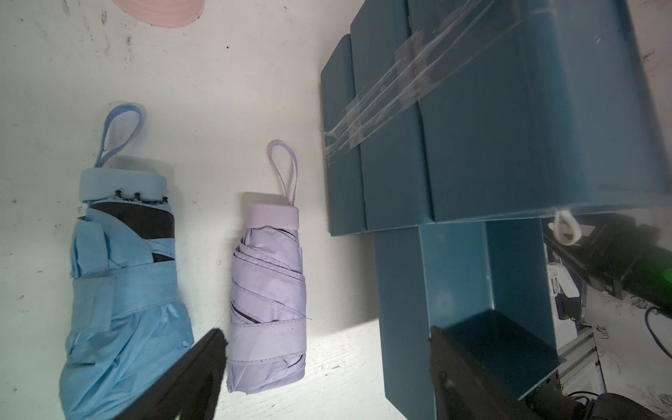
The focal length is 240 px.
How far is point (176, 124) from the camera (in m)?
0.237
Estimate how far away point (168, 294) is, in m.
0.186
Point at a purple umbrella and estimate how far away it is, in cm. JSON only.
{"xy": [267, 347], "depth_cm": 20.8}
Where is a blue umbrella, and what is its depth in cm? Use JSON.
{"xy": [131, 336], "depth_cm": 15.9}
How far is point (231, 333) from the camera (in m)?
0.211
